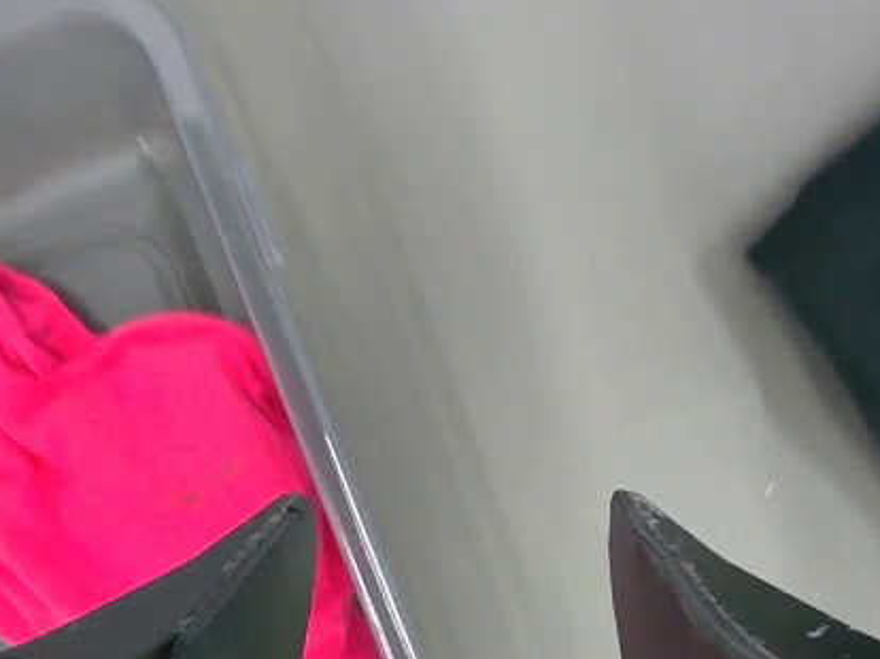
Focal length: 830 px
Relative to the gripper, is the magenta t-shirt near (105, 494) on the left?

Yep.

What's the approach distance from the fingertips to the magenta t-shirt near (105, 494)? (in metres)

0.089

